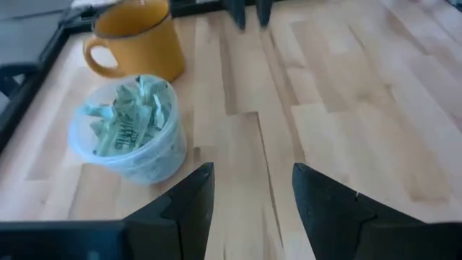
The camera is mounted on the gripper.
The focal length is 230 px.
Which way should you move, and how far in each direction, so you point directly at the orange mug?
11.7 cm left, 6.9 cm up.
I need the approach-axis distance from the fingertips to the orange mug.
~22.3 cm.
